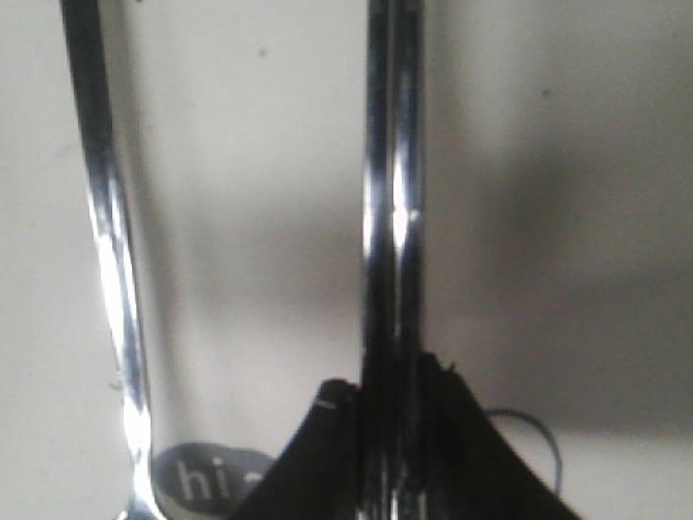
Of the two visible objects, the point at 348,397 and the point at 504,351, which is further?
the point at 504,351

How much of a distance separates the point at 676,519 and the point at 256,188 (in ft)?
0.352

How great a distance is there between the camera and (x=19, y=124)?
14.3 cm

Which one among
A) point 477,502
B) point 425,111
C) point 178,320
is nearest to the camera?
point 477,502

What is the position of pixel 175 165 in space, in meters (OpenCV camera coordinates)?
(-0.034, -0.019, 0.139)

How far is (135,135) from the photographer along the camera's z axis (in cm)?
13.9

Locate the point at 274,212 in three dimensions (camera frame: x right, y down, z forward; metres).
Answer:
(-0.014, -0.009, 0.138)

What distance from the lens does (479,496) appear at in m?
0.078

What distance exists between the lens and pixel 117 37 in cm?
13.4

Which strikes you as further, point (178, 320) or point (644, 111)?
point (178, 320)

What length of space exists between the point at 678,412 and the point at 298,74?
0.097m

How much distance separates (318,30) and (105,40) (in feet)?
0.135

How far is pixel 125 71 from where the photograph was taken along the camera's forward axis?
0.444 feet

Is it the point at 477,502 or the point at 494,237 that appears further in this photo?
the point at 494,237

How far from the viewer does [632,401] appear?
0.135 m

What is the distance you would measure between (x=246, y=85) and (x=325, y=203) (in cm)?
2.7

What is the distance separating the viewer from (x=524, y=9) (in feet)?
0.389

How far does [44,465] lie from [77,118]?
3.20 inches

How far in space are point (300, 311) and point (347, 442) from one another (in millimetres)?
53

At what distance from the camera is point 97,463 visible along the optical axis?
0.164 meters

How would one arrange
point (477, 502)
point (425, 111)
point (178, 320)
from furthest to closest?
point (178, 320), point (425, 111), point (477, 502)

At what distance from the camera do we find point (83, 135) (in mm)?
139

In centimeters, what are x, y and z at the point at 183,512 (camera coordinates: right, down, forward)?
(-3.7, 5.7, 16.3)
